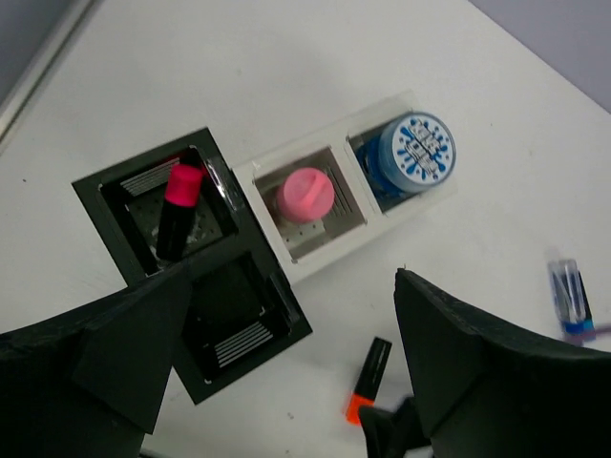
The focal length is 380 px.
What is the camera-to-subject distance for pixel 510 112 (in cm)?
54.7

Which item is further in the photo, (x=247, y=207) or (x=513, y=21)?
(x=513, y=21)

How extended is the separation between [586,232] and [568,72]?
25.0cm

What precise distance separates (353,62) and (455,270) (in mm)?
304

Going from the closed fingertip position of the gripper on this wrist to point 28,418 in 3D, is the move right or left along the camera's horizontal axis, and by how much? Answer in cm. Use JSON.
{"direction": "left", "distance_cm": 4.2}

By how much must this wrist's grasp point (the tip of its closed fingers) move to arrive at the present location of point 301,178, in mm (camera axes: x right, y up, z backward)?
(3, 58, -139)

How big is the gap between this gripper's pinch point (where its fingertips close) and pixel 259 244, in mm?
153

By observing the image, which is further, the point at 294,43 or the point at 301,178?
the point at 294,43

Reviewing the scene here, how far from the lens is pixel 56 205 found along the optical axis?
372mm

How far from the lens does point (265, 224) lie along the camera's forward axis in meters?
0.300

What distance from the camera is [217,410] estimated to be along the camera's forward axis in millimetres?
407

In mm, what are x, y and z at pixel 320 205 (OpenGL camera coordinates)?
(11, 21, -294)

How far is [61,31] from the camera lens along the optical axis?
39.3cm

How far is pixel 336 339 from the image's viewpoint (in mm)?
451

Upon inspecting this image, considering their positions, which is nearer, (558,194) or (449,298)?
(449,298)

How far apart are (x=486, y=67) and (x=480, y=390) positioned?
583mm

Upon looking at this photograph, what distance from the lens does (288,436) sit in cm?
42.8

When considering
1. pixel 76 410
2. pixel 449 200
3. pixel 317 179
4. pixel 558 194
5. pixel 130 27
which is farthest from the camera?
pixel 558 194

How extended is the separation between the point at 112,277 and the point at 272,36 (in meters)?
0.329

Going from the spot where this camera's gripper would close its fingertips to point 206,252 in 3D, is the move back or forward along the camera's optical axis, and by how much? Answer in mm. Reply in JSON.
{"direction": "forward", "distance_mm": 138}

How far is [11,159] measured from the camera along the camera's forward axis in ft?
1.190

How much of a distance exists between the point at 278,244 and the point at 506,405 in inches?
9.66

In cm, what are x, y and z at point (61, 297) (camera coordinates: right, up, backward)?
(-24.3, -6.5, -37.0)

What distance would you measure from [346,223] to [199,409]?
10.05 inches

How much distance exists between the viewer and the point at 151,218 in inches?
14.88

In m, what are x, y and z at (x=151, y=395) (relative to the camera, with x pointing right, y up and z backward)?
(-0.047, -0.050, -0.114)

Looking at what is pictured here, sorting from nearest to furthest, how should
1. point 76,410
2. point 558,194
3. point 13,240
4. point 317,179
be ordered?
point 76,410 < point 317,179 < point 13,240 < point 558,194
